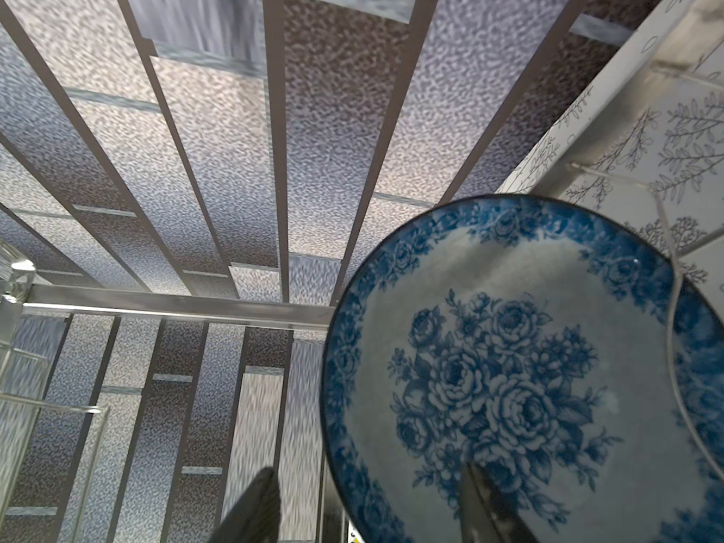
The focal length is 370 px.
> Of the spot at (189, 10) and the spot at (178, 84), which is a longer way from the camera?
It would be the spot at (178, 84).
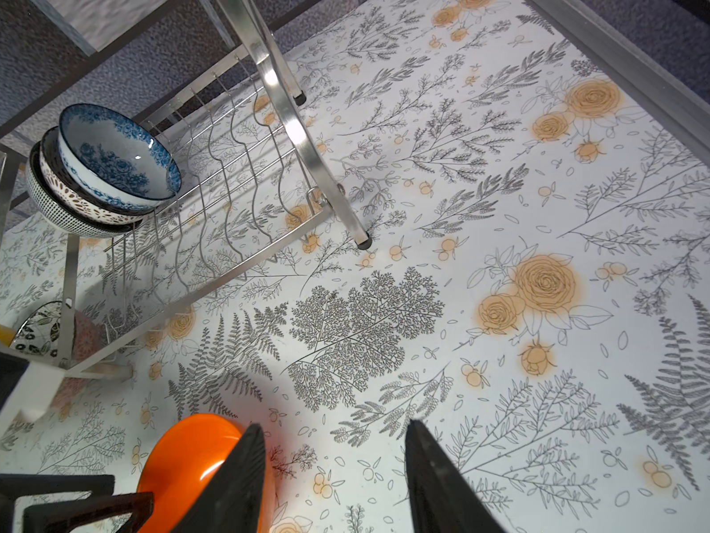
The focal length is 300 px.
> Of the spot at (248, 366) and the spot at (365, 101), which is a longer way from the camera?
It would be the spot at (365, 101).
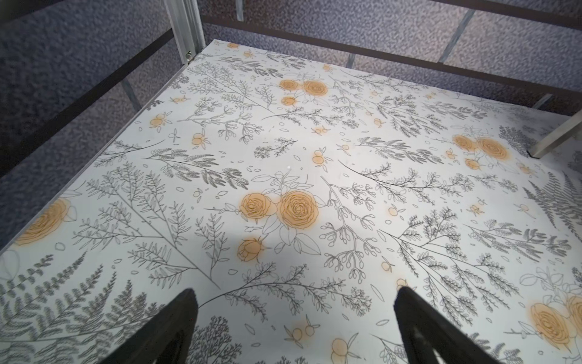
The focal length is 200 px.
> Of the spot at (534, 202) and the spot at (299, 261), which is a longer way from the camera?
It would be the spot at (534, 202).
